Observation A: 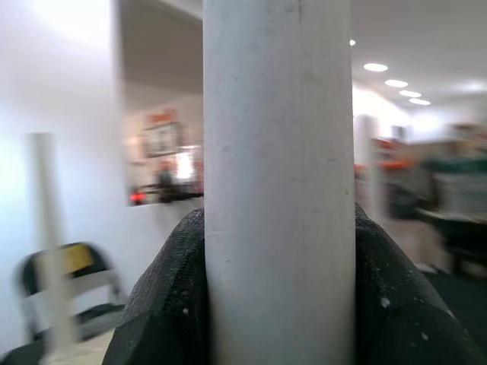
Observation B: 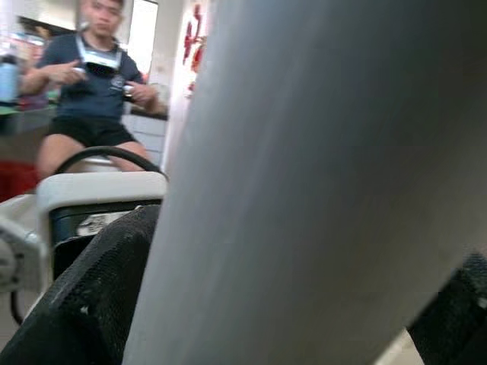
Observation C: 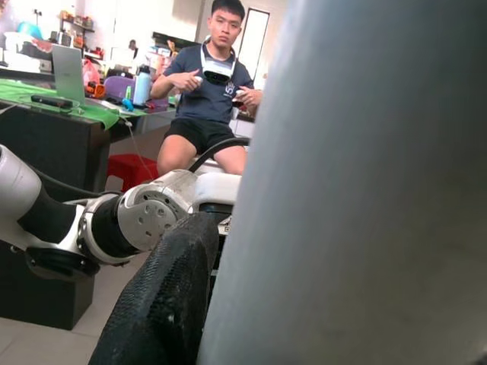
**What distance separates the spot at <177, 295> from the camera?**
6.5 cm from the camera.

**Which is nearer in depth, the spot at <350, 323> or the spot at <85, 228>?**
The spot at <350, 323>, it seems.

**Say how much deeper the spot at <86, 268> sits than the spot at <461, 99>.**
I'd say 26.0 cm.

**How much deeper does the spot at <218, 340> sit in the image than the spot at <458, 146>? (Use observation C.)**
Looks like 2.6 cm.

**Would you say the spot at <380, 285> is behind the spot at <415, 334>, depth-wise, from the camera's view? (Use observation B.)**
no

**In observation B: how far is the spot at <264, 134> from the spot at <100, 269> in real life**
The distance is about 4.4 cm.

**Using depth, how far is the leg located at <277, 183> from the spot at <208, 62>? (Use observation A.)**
It's about 3.2 cm.

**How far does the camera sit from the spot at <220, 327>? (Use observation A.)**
Depth: 6.3 cm.

